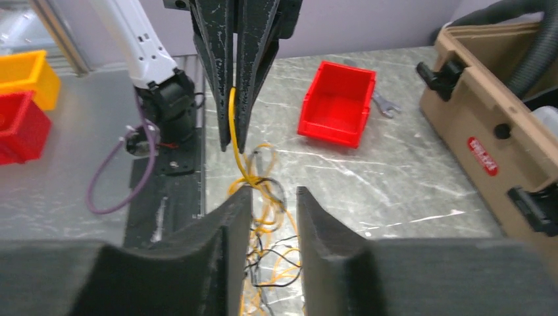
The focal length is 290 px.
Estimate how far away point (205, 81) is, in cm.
70.1
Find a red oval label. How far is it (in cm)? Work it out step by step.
Position in the image: (485, 159)
Opposite edges: (469, 138), (496, 174)
Size in pixels = √((496 - 469)² + (174 - 138)²) = 45 px
Physical size ≈ 7.5 cm
Distance from the camera = focal length · physical size / size in pixels = 290 · 7.5 / 45 = 48.3 cm
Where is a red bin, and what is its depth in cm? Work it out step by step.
Position in the image: (24, 121)
Opposite edges: (25, 91), (25, 161)
Size in pixels = 161 - 91 = 70 px
Physical size ≈ 13.3 cm
Distance from the camera = focal length · physical size / size in pixels = 290 · 13.3 / 70 = 55.1 cm
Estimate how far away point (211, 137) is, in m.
0.584
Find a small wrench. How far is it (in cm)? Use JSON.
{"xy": [386, 105], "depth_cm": 64.4}
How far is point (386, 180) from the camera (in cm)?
52.2
